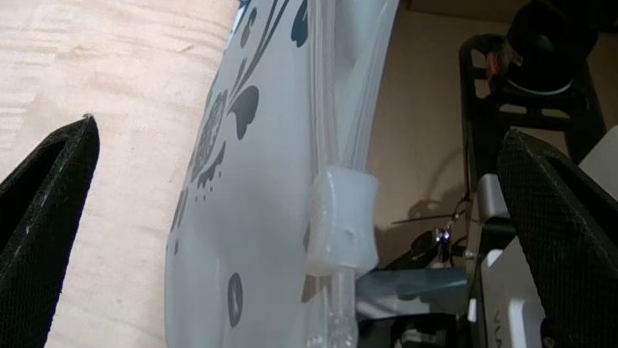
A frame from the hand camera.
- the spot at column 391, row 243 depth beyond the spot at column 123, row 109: 34.2 inches
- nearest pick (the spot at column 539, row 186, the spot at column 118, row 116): the spot at column 539, row 186
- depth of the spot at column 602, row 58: 65.1 inches
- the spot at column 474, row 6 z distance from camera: 63.2 inches
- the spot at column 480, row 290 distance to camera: 21.0 inches
